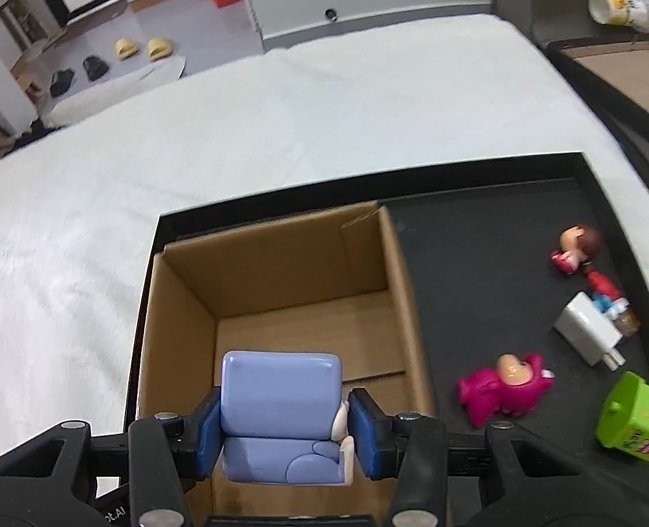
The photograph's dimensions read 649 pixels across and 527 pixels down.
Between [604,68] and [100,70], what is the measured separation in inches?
71.81

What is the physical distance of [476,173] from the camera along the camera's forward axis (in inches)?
13.42

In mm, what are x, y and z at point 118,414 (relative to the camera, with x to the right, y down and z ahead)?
(-158, 116, 293)

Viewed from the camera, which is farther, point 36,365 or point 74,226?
point 74,226

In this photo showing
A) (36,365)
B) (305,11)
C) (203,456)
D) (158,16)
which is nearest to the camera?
(203,456)

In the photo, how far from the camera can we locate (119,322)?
34.3 centimetres

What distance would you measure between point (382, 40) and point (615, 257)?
1.304 ft

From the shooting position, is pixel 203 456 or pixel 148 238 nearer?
pixel 203 456

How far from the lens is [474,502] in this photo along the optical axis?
20.3 centimetres

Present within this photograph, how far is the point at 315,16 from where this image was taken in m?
1.31

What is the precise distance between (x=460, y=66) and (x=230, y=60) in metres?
1.18

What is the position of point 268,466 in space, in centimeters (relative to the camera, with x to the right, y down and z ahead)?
(-1.6, 5.9, 11.5)

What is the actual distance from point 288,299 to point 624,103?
1.457 ft

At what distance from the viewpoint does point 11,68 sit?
1913mm

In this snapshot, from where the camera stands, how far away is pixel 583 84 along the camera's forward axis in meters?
0.44

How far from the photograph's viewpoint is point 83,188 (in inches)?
18.46

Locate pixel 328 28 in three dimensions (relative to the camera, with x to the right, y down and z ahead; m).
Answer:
(0.028, -0.803, 1.320)

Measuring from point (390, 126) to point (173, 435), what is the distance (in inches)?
15.39

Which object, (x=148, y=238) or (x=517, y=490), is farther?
(x=148, y=238)

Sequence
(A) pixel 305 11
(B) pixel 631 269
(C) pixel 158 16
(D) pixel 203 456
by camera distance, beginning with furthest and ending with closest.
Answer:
(C) pixel 158 16 > (A) pixel 305 11 > (B) pixel 631 269 > (D) pixel 203 456

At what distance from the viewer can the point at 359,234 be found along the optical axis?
26.1 centimetres

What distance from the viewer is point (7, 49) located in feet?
6.15

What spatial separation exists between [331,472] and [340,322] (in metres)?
0.18
